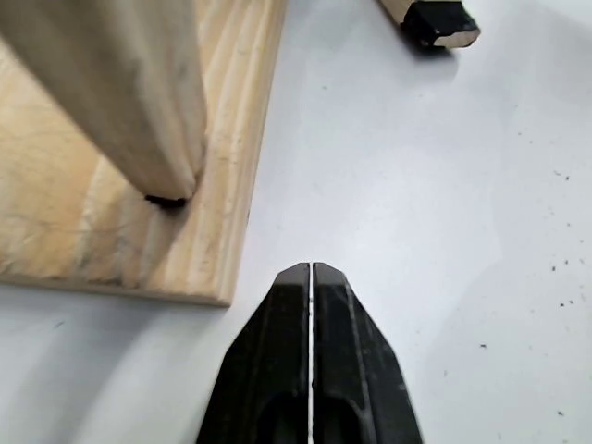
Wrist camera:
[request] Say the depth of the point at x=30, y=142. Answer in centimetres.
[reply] 9.6 centimetres
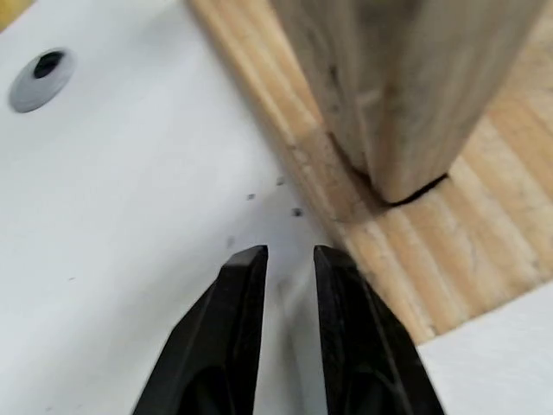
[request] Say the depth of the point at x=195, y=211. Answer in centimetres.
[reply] 12.4 centimetres
